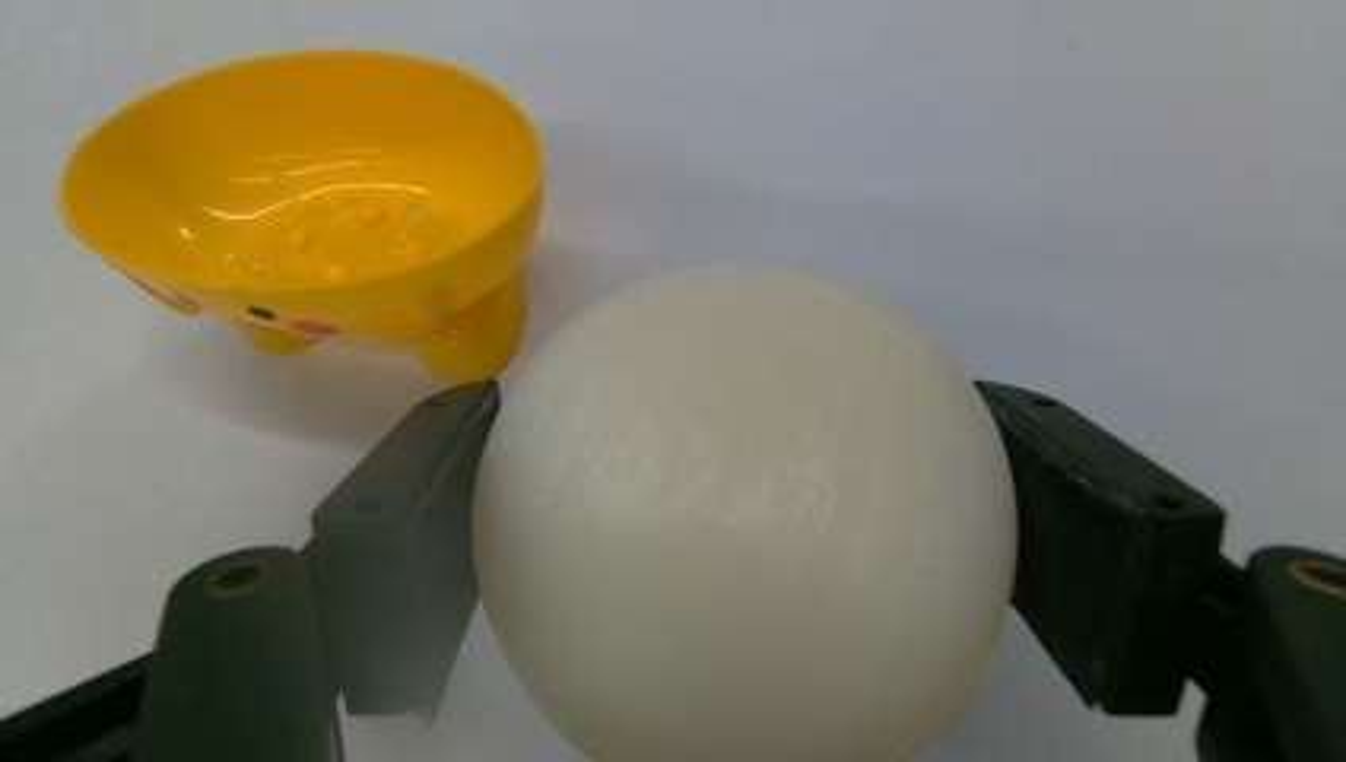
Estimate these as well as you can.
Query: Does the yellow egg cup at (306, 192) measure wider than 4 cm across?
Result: yes
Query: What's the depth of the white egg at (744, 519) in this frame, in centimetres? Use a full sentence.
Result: From where the picture was taken, the white egg at (744, 519) is about 7 cm away.
